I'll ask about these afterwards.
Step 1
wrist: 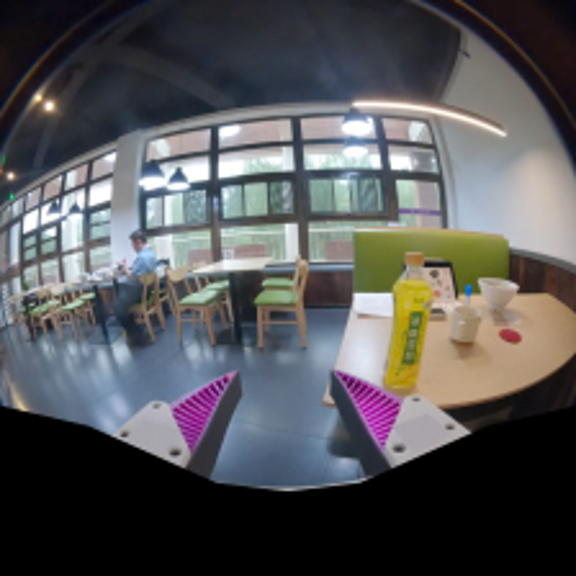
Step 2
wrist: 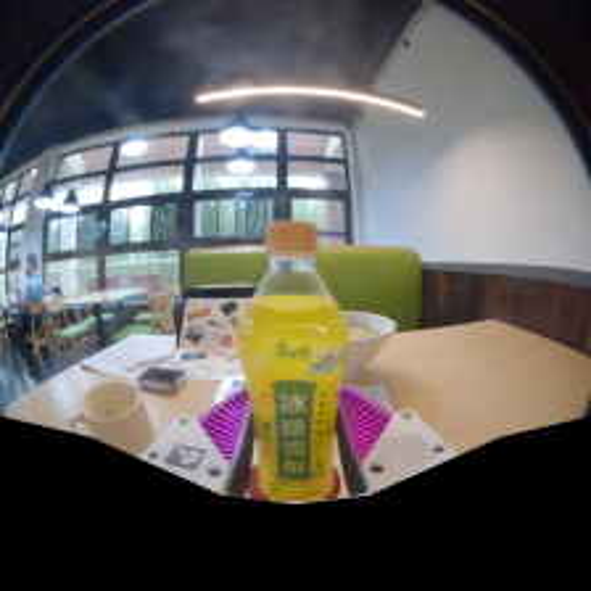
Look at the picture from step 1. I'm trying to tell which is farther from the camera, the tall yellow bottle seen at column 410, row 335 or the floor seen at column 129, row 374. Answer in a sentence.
Of the tall yellow bottle seen at column 410, row 335 and the floor seen at column 129, row 374, the one farther from the camera is the floor.
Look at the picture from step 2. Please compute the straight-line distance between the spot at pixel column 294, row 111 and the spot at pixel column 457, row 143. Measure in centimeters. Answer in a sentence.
Measured point to point, the spot at pixel column 294, row 111 and the spot at pixel column 457, row 143 are 250 cm apart.
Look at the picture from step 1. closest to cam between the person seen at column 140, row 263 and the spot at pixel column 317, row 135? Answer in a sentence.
Of the person seen at column 140, row 263 and the spot at pixel column 317, row 135, nearest the camera position is the person seen at column 140, row 263.
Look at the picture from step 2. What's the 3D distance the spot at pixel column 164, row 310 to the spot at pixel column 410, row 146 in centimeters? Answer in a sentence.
Measured point to point, the spot at pixel column 164, row 310 and the spot at pixel column 410, row 146 are 269 cm apart.
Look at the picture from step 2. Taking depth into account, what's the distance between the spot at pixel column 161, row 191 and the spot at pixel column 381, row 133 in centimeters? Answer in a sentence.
distance from the spot at pixel column 161, row 191 to the spot at pixel column 381, row 133 is roughly 298 cm
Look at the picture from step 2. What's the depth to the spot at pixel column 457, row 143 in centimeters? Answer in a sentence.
The spot at pixel column 457, row 143 appears at a camera distance of 101 cm.
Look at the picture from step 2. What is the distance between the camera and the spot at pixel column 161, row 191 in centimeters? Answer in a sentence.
The spot at pixel column 161, row 191 has a depth from the camera of 258 cm.
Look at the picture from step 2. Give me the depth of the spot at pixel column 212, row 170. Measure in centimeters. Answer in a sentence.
Seen from the camera, the spot at pixel column 212, row 170 lies at a depth of 276 cm.
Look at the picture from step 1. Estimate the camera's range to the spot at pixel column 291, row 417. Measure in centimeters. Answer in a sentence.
The range from the camera to the spot at pixel column 291, row 417 is 124 cm.
